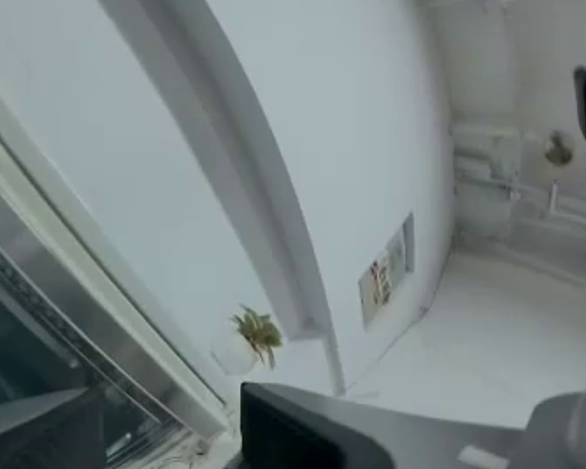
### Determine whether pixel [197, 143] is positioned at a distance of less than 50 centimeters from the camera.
no

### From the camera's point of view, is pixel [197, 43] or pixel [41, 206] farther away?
pixel [197, 43]

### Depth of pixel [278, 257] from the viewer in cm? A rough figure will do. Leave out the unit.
106

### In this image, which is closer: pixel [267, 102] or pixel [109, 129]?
pixel [109, 129]

